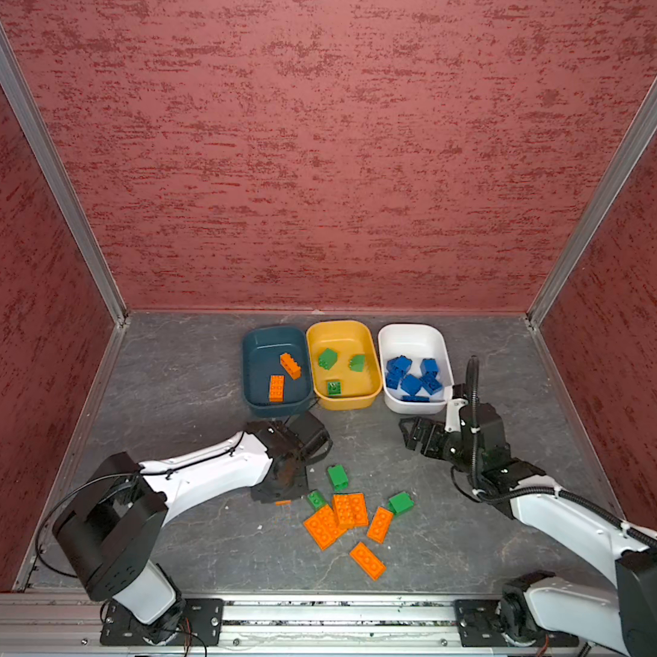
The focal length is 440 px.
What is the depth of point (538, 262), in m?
1.135
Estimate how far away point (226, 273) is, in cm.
117.2
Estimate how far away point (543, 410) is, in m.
1.044
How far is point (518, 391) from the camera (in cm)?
108.3
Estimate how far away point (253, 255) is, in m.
1.112
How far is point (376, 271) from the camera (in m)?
1.150
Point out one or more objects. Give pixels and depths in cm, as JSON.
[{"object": "blue lego flat", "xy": [393, 374], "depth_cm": 106.6}, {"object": "green lego", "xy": [339, 478], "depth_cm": 90.5}, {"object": "yellow plastic bin", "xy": [347, 374], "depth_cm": 111.0}, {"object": "green lego in yellow bin", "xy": [328, 358], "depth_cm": 111.7}, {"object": "blue lego small", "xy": [429, 367], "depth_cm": 108.9}, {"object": "orange lego", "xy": [361, 553], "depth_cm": 83.1}]
